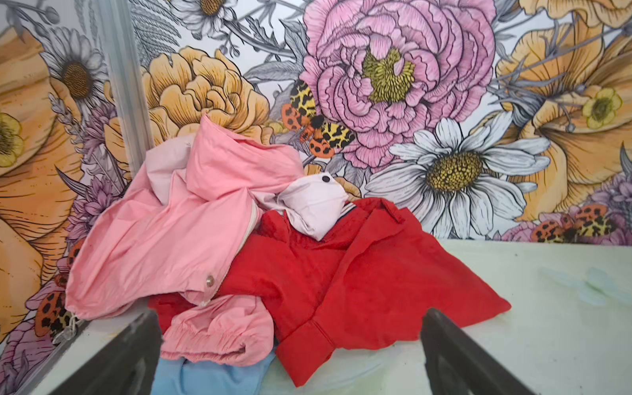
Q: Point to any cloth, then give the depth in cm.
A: [209, 385], 26 cm
